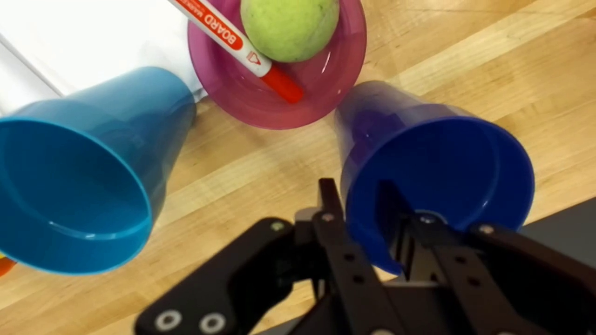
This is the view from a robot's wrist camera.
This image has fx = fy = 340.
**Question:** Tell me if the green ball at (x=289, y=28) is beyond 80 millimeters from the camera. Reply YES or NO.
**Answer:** YES

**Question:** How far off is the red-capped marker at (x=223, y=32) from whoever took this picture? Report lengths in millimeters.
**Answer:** 218 millimeters

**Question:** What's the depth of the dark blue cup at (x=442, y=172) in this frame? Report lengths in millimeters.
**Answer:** 201 millimeters

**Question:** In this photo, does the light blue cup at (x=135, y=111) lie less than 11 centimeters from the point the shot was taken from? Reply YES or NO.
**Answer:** NO

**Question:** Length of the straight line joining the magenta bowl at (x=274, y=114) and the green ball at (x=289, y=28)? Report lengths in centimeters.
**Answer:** 7.1 centimeters

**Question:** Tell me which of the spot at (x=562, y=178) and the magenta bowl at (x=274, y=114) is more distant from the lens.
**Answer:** the spot at (x=562, y=178)

